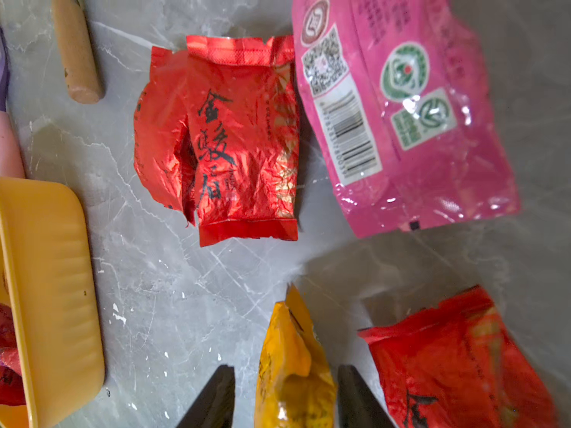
[request] Looking from the yellow tea bag near (295, 395) in the image, is the pink tea bag near (392, 77) up or down?
[reply] up
[request] What horizontal direction, left or right, takes the pink tea bag near (392, 77) to the yellow tea bag near (295, 395) in this picture?
[reply] left
